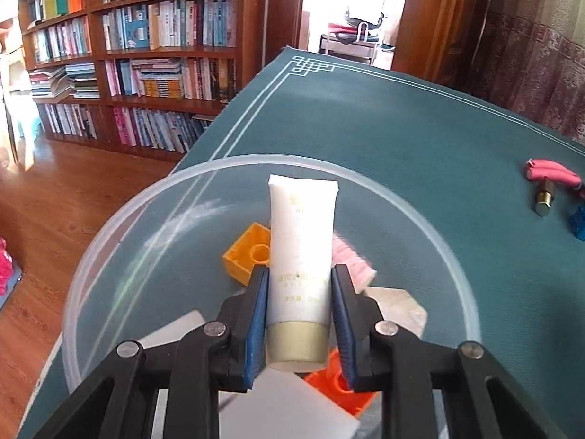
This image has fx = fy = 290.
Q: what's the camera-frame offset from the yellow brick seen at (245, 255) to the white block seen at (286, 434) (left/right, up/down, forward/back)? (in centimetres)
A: Right: 2.5 centimeters, then down: 6.2 centimeters, then back: 7.4 centimeters
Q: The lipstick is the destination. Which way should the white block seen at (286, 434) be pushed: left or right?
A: Right
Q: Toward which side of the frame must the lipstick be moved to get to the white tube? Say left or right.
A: Left
